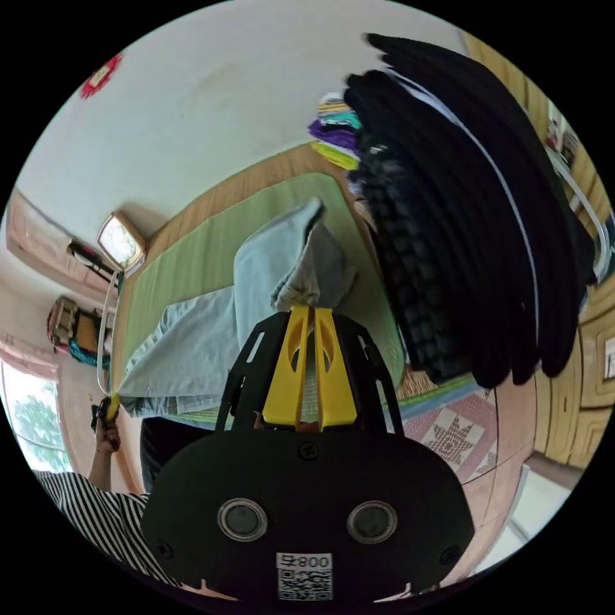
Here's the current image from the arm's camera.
| distance from camera to point <166, 264> (cm) | 67 |
| straight-line distance point <166, 264> to point <196, 305> (cm) | 40 |
| point <278, 209> to point <242, 225> dist (cm) | 14 |
